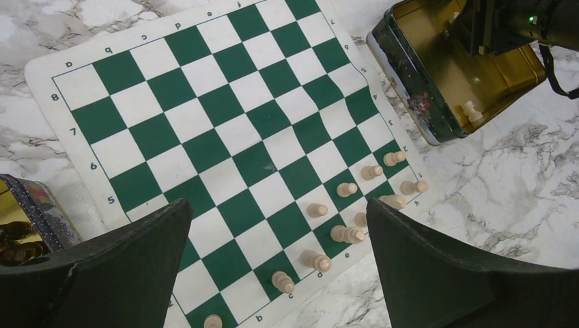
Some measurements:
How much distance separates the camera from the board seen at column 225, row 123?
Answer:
0.313 m
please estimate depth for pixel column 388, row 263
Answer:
0.117 m
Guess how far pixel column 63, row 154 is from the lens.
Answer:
0.271 m
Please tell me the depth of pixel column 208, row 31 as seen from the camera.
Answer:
0.324 m
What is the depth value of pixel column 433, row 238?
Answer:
0.093 m
